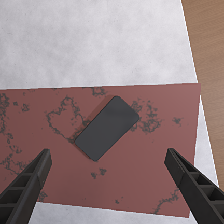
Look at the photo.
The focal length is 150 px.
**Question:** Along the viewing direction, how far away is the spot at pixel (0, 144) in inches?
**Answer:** about 13.6 inches

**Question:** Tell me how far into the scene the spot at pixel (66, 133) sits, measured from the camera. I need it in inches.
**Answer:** about 12.7 inches

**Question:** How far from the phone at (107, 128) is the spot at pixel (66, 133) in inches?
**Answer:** about 3.8 inches

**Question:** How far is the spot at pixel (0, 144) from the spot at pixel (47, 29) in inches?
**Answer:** about 11.6 inches

